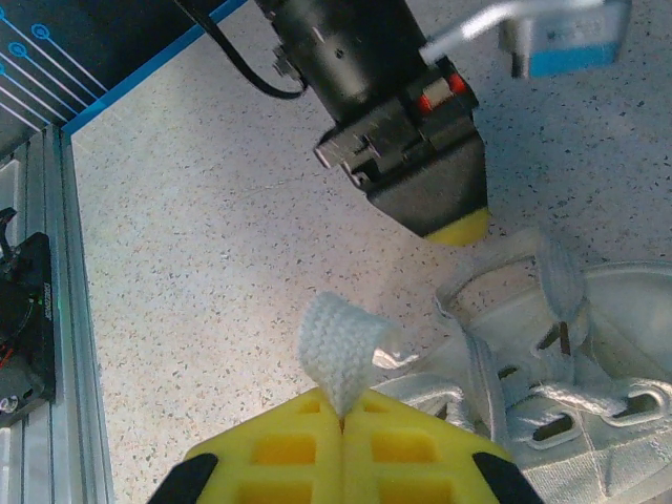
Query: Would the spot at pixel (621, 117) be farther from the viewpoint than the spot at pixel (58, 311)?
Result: no
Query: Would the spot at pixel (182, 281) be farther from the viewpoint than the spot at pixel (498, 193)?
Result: yes
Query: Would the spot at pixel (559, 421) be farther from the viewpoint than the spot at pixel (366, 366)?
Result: yes
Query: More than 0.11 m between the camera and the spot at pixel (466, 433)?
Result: no
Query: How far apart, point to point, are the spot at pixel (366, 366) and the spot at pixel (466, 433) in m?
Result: 0.021 m
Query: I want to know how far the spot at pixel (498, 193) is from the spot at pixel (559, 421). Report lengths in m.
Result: 0.157 m
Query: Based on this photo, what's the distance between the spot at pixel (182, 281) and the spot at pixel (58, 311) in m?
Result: 0.145 m
